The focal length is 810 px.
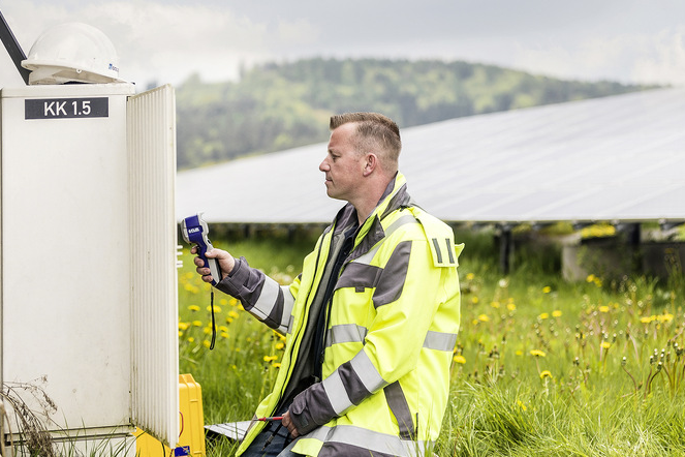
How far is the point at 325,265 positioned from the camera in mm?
3362

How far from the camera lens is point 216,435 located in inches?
157

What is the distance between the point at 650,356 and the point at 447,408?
1291 mm

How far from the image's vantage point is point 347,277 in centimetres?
312

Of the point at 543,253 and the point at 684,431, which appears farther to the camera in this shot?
the point at 543,253

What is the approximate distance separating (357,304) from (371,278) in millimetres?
111

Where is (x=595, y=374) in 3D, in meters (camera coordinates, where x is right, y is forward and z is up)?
(1.46, 4.67, -0.85)

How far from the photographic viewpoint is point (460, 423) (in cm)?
367

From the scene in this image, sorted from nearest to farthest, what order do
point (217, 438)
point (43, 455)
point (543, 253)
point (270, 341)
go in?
point (43, 455) → point (217, 438) → point (270, 341) → point (543, 253)

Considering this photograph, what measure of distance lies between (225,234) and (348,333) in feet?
42.7

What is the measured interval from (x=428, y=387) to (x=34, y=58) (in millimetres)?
1908

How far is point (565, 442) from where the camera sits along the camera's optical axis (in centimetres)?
339

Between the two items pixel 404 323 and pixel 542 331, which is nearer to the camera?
pixel 404 323

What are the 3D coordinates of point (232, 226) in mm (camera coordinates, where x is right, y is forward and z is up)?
(-2016, 15011, 28)

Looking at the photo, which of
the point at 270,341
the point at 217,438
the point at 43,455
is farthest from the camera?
the point at 270,341

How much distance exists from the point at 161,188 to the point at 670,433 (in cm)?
238

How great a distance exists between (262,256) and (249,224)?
166 centimetres

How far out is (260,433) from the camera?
3.32m

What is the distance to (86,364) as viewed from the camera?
2939 mm

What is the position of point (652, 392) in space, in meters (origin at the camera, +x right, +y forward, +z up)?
(1.59, 4.15, -0.84)

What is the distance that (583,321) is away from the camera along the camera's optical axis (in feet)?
19.9

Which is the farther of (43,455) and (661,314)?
(661,314)

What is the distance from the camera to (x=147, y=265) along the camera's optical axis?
9.34 ft
